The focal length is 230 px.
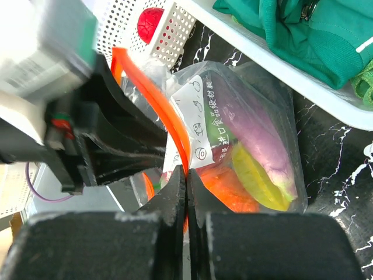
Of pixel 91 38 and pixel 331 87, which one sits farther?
pixel 331 87

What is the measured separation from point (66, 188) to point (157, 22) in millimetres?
322

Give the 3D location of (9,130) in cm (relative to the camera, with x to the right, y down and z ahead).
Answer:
(-11.2, -0.6, 14.4)

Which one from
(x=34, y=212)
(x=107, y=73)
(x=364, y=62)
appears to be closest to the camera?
(x=107, y=73)

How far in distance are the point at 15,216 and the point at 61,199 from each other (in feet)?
1.412

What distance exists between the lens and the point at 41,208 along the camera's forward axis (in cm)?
75.9

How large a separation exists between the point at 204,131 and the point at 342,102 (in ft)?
0.364

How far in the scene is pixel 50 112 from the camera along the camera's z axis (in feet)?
0.425

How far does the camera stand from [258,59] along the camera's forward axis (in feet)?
0.725

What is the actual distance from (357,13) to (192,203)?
0.231 meters

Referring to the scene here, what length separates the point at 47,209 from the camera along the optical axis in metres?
0.726

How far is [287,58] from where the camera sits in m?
0.231

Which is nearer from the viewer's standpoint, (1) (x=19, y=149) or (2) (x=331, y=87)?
(1) (x=19, y=149)

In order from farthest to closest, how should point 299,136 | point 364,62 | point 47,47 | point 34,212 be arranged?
1. point 34,212
2. point 299,136
3. point 364,62
4. point 47,47

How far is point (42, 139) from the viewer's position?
0.126m

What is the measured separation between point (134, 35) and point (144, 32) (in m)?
0.138

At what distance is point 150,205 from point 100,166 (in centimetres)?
11.4

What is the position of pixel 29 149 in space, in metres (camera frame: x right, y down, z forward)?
(-0.103, 0.006, 0.150)

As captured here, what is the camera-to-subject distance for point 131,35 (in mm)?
535

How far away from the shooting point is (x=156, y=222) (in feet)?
0.122

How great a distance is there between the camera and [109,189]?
1.730 feet

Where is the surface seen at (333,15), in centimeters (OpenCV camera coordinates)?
(13.9, -11.6, 21.2)

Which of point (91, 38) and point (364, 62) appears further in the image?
point (364, 62)
